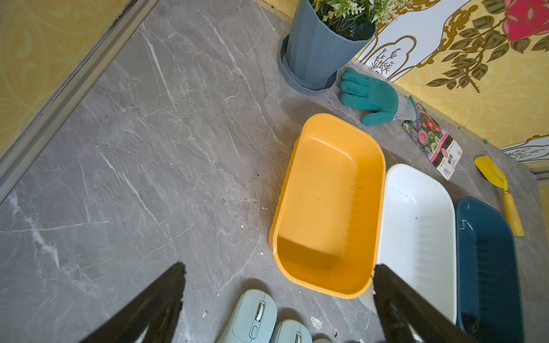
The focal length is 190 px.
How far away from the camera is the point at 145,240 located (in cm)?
25.6

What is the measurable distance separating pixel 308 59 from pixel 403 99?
0.298 m

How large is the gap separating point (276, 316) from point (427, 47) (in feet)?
1.910

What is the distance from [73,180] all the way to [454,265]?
23.08 inches

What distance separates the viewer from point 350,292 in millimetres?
261

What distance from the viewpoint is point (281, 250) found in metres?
0.306

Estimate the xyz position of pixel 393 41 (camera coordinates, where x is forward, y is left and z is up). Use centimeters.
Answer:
(43.6, -26.8, 26.5)

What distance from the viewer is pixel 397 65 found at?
479mm

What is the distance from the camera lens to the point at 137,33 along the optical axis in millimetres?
320

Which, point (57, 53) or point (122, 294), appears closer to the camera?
point (122, 294)

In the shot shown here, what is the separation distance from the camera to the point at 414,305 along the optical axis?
2.68 inches

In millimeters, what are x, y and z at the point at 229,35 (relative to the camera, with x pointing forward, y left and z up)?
(375, 91, 239)

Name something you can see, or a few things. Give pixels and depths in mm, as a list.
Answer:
- yellow box (383, 166): 328 mm

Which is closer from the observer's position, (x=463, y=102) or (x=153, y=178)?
(x=153, y=178)

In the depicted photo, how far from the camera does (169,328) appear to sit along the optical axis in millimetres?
83

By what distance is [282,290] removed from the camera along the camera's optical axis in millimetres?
294

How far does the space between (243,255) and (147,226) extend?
0.452 feet
